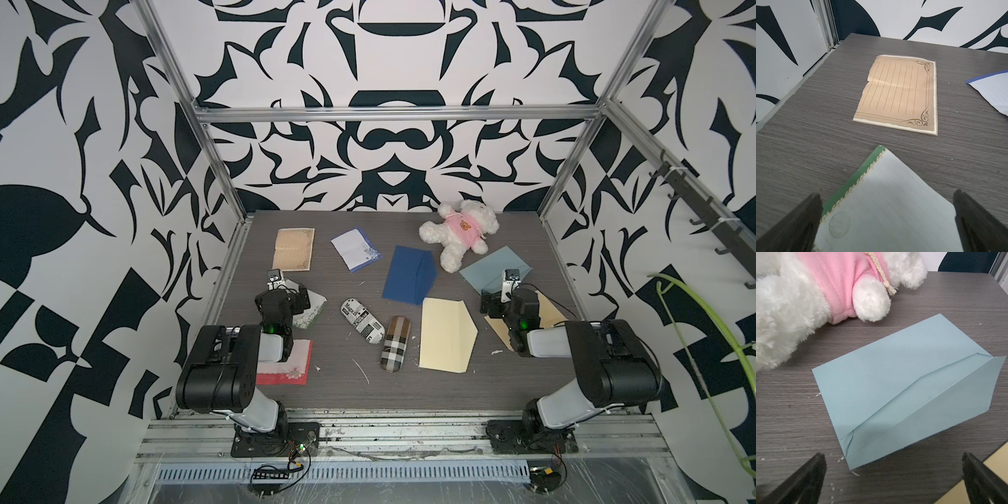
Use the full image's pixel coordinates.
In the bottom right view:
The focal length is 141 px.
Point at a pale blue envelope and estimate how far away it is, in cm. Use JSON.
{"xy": [888, 365], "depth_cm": 18.0}
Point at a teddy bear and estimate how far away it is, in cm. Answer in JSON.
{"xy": [767, 317], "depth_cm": 12.0}
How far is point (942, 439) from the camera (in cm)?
13.6
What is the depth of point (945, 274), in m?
0.34
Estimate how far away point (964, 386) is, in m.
0.17
